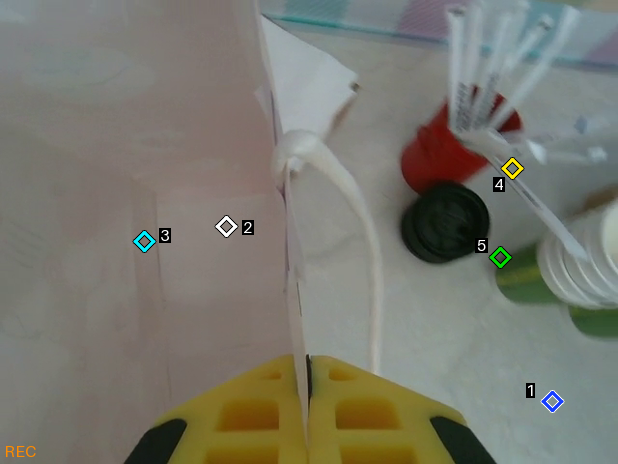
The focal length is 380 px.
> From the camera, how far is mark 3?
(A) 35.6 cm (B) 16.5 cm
A
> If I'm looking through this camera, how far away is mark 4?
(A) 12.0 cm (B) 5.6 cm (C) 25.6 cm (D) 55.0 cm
D
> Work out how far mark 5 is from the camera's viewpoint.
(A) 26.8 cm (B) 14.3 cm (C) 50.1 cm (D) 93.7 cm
C
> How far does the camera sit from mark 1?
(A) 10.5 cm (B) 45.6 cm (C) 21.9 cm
B
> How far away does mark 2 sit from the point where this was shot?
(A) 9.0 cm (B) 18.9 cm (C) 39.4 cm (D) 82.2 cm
C
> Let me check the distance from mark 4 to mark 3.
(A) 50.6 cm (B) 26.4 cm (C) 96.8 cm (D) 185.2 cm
A
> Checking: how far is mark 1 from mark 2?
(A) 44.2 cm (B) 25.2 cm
A
